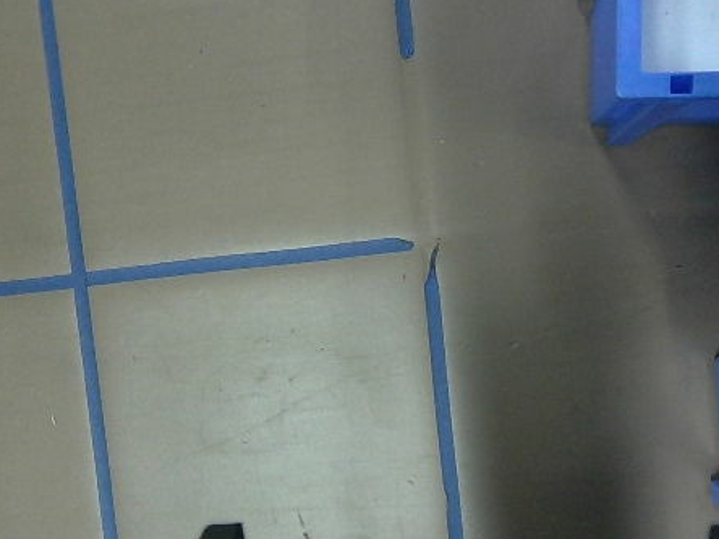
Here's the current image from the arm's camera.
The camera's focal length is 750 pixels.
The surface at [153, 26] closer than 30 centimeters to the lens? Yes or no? no
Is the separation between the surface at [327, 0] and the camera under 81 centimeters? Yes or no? yes
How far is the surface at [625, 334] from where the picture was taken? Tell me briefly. From where the picture was taken, the surface at [625, 334] is about 48.0 centimeters away.
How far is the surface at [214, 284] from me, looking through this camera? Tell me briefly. In camera coordinates, the surface at [214, 284] has a depth of 51.8 centimeters.
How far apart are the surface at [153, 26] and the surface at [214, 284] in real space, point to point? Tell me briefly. The distance from the surface at [153, 26] to the surface at [214, 284] is 17.9 centimeters.
